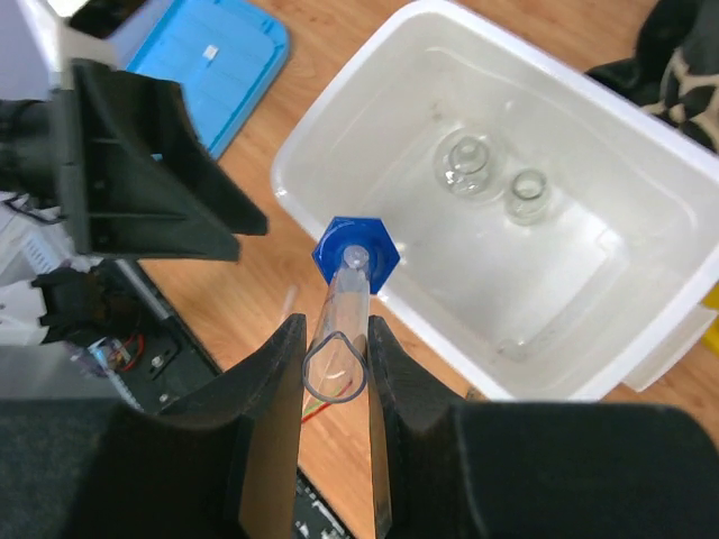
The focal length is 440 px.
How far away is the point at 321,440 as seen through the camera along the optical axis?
0.534m

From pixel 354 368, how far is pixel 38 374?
757 mm

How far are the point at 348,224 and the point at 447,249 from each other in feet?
0.889

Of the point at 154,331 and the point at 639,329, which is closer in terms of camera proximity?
the point at 639,329

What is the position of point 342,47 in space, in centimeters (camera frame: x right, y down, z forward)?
(-2.0, -30.6, 60.7)

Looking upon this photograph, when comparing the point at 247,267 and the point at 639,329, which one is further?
the point at 247,267

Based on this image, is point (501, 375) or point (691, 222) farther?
point (501, 375)

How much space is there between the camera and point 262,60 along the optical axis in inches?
24.84

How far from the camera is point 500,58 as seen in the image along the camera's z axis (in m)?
0.370

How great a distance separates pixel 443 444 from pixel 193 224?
0.758 ft

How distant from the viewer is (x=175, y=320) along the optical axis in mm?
619

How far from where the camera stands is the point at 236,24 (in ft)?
2.151

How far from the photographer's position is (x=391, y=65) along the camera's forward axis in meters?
0.417

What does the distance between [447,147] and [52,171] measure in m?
0.403

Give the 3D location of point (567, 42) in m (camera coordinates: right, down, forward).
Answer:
(0.253, -0.268, 0.516)

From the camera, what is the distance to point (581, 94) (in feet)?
1.092

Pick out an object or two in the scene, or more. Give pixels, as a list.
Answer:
- blue-capped clear tube (343, 297)

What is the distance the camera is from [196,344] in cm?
60.7
